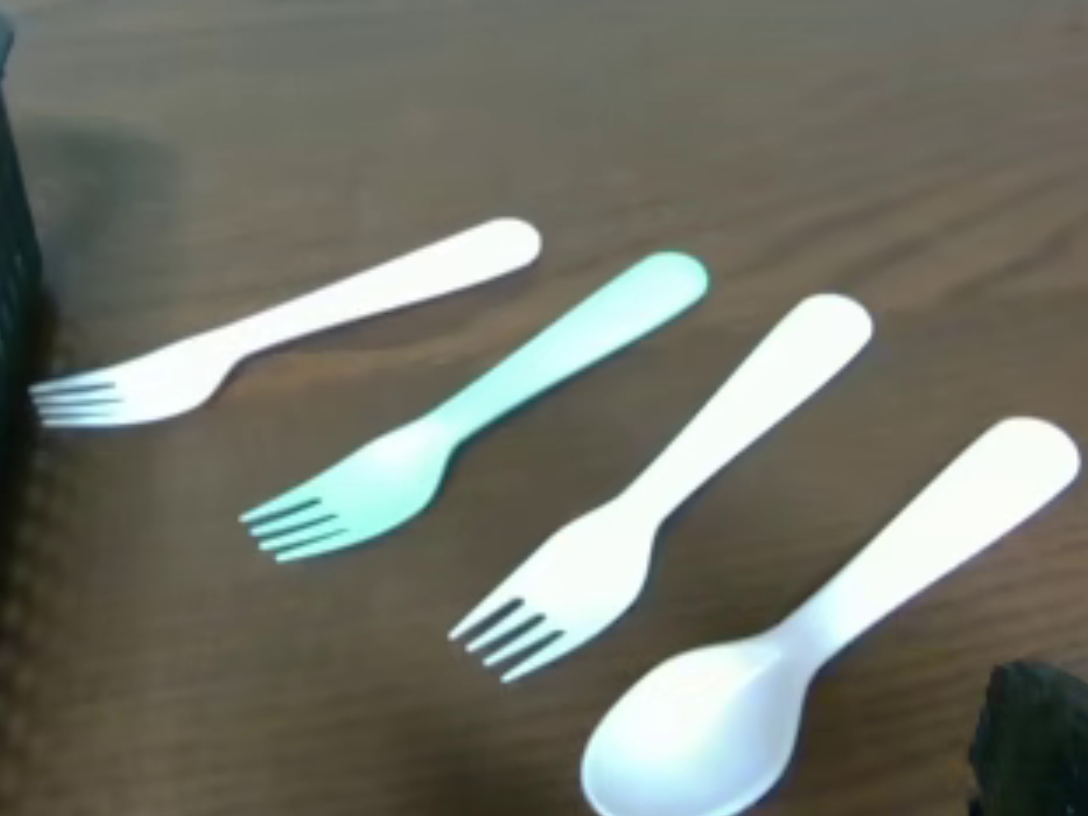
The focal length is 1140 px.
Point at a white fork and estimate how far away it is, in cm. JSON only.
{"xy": [306, 327], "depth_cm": 34.3}
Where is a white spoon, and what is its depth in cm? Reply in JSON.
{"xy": [813, 639], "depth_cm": 25.4}
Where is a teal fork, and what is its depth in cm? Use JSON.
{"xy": [481, 408], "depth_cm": 31.4}
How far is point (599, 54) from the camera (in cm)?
45.3
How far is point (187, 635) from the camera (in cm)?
26.8
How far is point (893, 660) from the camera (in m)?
0.251
